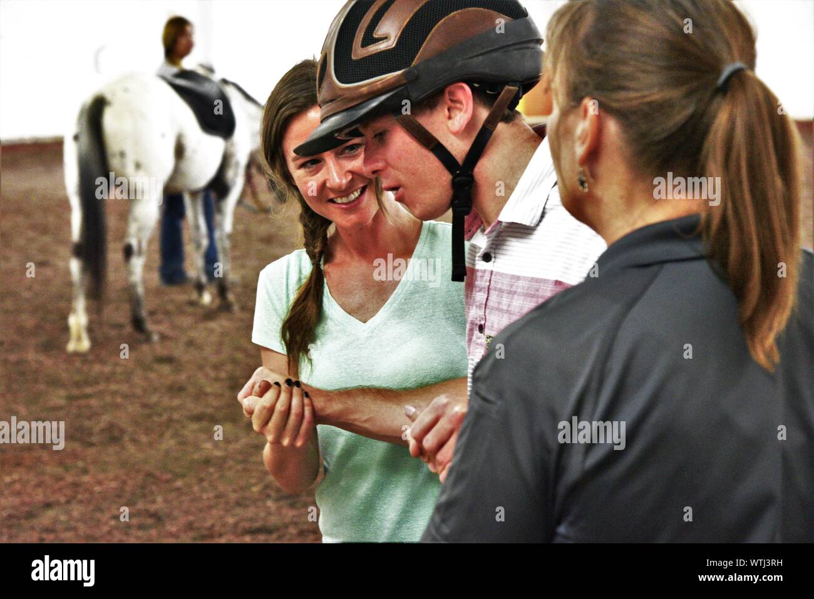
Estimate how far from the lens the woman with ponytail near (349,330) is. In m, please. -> 2.53
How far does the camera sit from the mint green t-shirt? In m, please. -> 2.51
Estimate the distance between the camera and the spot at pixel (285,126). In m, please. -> 2.57
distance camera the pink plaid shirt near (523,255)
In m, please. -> 2.19
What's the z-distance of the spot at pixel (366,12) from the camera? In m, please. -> 2.22
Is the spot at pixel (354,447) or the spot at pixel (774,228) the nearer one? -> spot at pixel (774,228)
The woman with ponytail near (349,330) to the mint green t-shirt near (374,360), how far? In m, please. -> 0.08
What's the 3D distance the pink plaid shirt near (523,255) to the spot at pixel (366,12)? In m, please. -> 0.49
